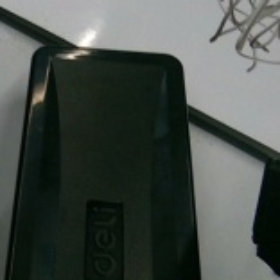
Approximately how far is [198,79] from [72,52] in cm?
5.8

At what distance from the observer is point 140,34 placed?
0.168 metres

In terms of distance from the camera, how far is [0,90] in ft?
0.481

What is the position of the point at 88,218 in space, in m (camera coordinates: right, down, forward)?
(-0.014, 0.021, 0.103)

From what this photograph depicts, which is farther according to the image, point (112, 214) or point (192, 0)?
point (192, 0)

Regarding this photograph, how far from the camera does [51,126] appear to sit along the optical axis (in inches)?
4.43

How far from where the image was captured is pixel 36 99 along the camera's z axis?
115 mm

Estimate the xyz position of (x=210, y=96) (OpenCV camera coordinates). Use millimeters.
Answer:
(26, -17, 161)

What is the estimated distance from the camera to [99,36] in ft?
0.538

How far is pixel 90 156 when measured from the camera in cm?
11.1

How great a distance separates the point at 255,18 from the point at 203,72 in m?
0.040

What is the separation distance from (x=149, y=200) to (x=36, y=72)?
0.170 ft

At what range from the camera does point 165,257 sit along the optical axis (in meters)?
0.104

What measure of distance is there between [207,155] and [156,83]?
3.9 cm

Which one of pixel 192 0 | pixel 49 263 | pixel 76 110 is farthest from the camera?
pixel 192 0

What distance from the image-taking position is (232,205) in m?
0.146

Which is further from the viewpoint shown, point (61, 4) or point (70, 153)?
point (61, 4)
